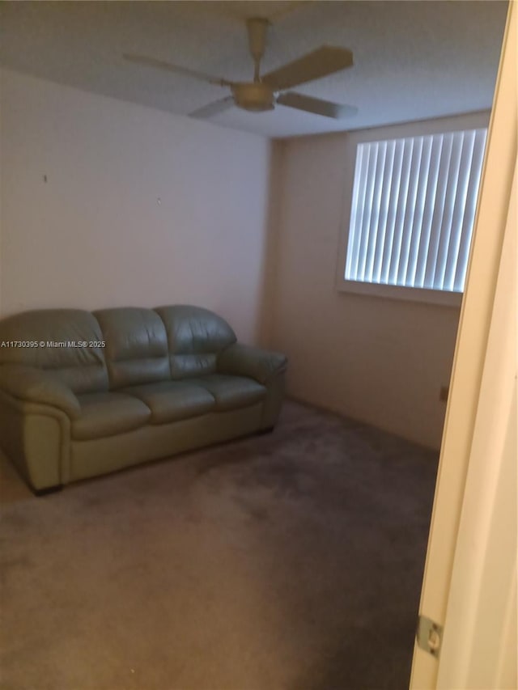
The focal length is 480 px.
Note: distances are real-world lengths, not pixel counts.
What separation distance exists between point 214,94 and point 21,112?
133 cm

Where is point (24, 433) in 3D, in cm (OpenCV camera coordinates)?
(-134, 51, 276)

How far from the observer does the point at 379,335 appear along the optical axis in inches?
169

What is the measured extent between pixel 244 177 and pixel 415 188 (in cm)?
166

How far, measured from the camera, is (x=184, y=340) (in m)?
4.07

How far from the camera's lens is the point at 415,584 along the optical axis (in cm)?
230

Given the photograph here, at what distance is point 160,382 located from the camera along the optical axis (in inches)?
151

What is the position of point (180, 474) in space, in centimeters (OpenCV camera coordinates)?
(-53, 88, 326)

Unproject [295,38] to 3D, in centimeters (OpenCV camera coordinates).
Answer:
(18, -153, 241)

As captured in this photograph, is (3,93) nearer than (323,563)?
No

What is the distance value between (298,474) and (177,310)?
175cm

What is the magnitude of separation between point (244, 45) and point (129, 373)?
2.33 metres

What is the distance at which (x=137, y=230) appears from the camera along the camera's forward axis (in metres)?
4.04

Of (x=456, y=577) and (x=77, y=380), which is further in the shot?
(x=77, y=380)

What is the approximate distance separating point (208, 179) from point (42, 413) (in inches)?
103

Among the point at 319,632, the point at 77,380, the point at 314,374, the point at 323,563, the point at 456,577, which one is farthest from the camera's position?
the point at 314,374

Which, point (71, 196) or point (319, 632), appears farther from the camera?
point (71, 196)

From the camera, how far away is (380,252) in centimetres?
421

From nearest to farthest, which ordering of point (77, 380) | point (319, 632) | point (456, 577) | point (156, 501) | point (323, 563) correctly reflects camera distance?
point (456, 577) → point (319, 632) → point (323, 563) → point (156, 501) → point (77, 380)

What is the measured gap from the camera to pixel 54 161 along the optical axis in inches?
139

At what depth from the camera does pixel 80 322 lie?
11.8 ft

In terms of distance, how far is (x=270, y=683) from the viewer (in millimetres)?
1741

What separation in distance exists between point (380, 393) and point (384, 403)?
0.09 m
